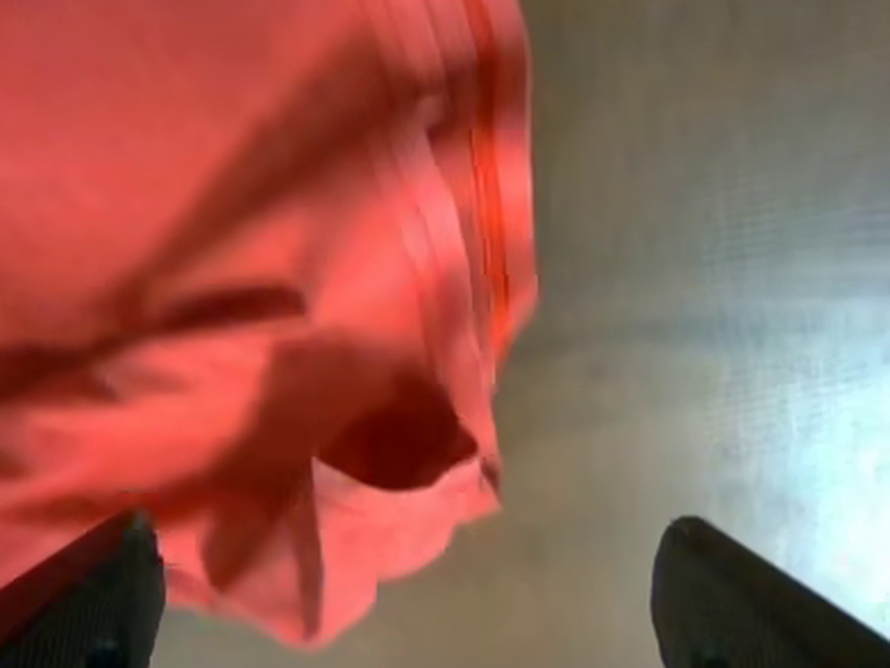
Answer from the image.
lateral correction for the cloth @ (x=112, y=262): Left
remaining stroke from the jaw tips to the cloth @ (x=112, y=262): 13.1 centimetres
